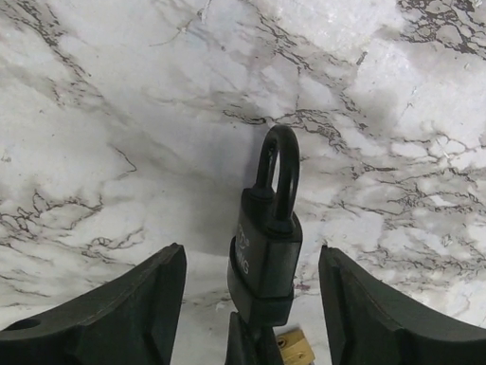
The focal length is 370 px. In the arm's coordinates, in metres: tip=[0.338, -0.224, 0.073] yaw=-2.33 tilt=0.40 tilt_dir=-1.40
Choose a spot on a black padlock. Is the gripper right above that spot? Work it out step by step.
Black padlock: at (266, 244)
Spot straight below the gripper: (242, 226)
Error right in the image ~ 0.008 m
Error up in the image ~ 0.001 m
Image right, in the arm's axes = (cos(yaw), sin(yaw)) = (cos(-2.33), sin(-2.33)) = (-0.688, -0.725)
Image up, in the arm's axes = (-sin(yaw), cos(yaw)) = (0.725, -0.688)
Move = error right * image right + error up * image up = 0.008 * (-0.688, -0.725) + 0.001 * (0.725, -0.688) = (-0.005, -0.006) m
Goal = tip + move = (0.338, -0.224) + (-0.005, -0.006) = (0.333, -0.230) m
Distance to move = sqrt((-0.005)**2 + (-0.006)**2) = 0.008 m
Lined up (within 0.02 m)? 0.008 < 0.02, so yes
